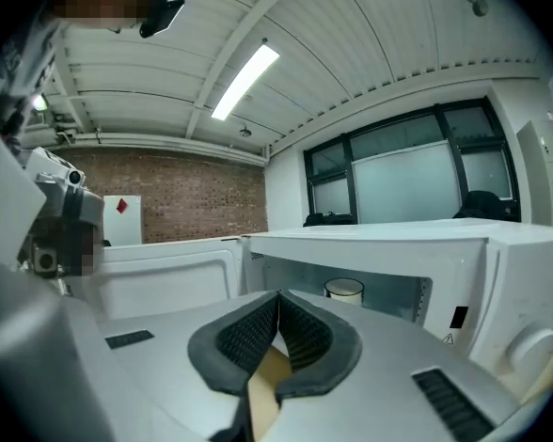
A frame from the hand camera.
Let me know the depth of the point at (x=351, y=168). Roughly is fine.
approximately 2.3 m
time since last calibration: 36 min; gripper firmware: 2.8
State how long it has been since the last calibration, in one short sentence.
The last calibration was 36 minutes ago.
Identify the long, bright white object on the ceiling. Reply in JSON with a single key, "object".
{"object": "ceiling light"}
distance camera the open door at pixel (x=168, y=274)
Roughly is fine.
approximately 0.2 m
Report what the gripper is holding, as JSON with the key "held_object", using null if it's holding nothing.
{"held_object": null}
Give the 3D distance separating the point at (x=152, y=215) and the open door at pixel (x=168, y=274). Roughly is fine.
approximately 2.7 m
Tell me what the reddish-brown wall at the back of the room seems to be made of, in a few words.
Brick
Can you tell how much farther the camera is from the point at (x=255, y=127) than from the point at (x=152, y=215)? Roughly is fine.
approximately 0.5 m
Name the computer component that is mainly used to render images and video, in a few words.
The graphics card (GPU)
